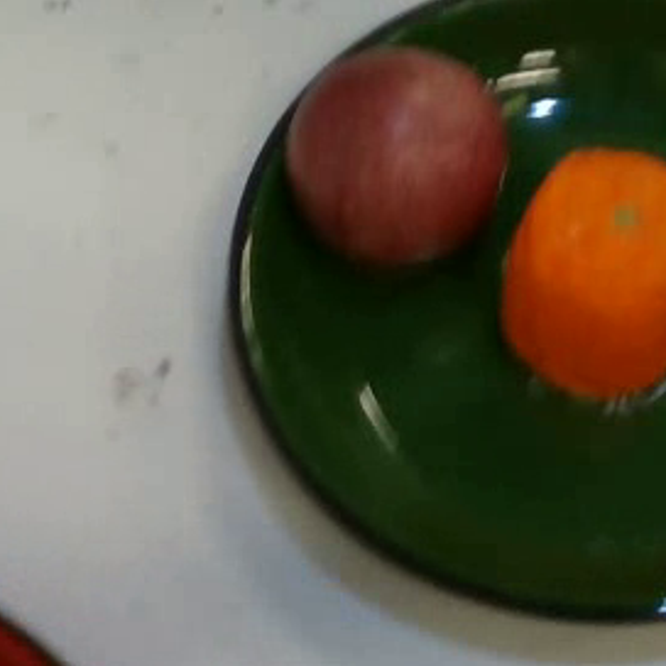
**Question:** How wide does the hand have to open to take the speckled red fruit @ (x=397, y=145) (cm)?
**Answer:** 6.5

